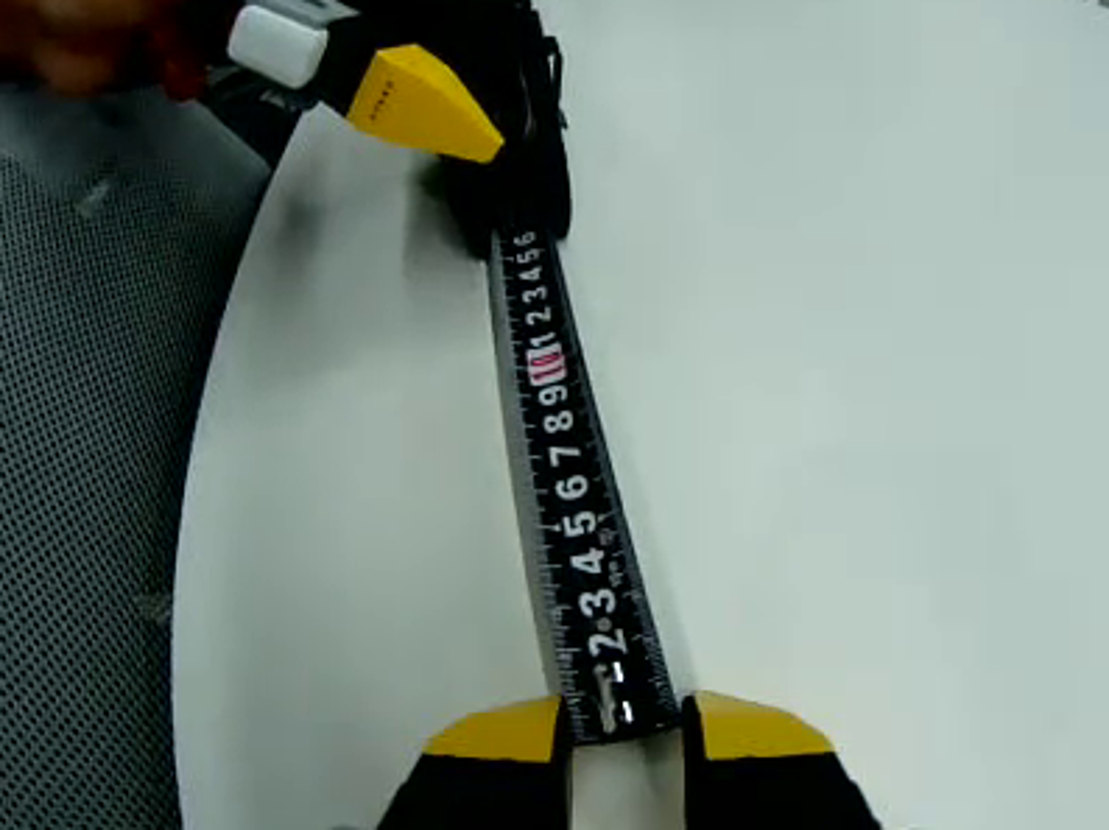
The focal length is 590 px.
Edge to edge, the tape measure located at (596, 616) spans 2.4 centimetres.
